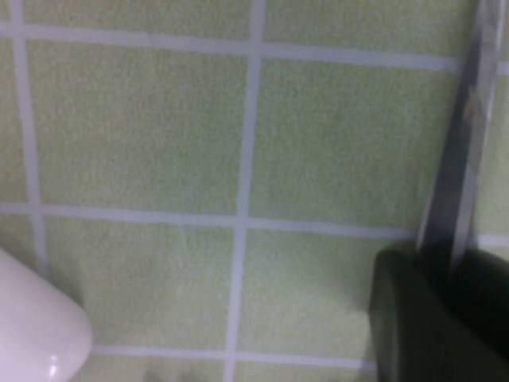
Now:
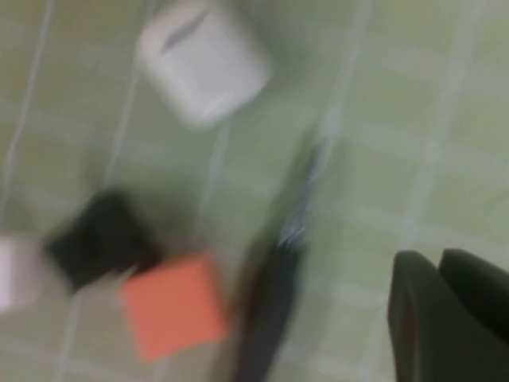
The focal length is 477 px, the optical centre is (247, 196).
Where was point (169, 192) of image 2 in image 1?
out of view
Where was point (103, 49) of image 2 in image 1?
out of view
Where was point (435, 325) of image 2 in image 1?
on the gripper
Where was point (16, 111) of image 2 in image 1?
out of view
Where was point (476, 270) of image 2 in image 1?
on the gripper
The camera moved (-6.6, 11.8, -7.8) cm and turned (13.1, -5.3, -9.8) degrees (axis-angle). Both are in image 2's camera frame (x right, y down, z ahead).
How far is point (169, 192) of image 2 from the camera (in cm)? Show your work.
Match in image 1: out of view, so can't triangulate
Depth ≈ 28.2 cm
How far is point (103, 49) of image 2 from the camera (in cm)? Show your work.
Match in image 1: out of view, so can't triangulate
Depth ≈ 28.7 cm
